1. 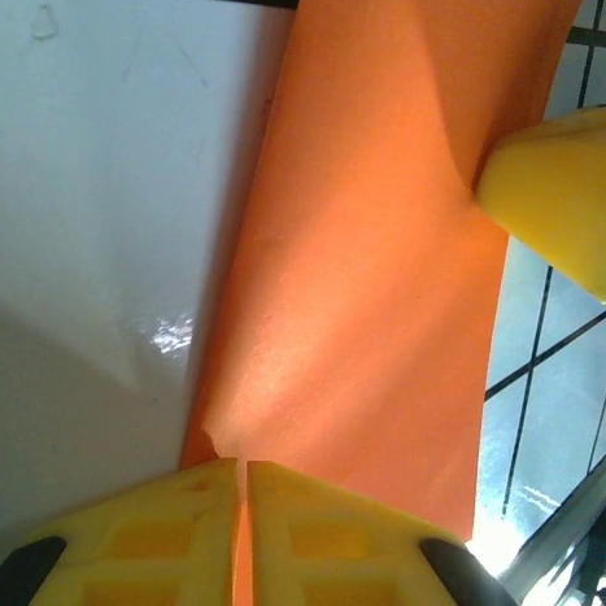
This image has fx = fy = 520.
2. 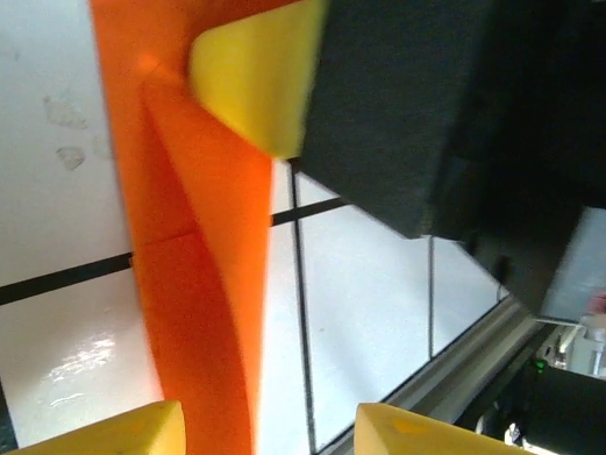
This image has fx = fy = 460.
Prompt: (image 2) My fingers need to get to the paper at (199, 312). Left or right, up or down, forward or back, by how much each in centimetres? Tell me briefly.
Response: Go 1.9 centimetres to the left, 0.2 centimetres up and 3.8 centimetres forward.

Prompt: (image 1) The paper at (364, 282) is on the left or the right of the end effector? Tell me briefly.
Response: From what I can see, right.

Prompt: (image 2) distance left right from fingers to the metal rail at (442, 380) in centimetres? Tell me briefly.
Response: Best guess: 10.3 centimetres to the right.

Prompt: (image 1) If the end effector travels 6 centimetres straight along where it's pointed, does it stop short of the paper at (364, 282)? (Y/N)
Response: N

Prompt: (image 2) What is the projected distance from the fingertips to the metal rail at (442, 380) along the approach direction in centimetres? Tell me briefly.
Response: Roughly 13.8 centimetres.

